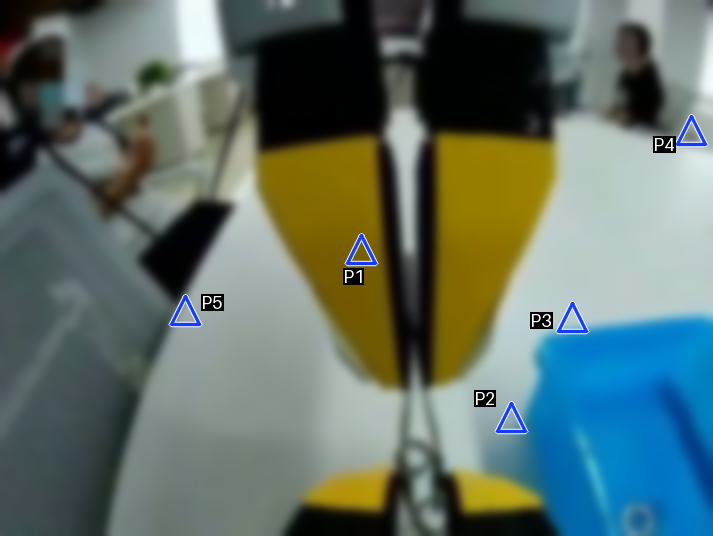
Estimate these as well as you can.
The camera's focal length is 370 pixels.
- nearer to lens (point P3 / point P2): point P2
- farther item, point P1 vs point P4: point P4
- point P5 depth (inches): 10.2
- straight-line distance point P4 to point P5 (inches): 150.7
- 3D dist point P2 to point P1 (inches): 5.9
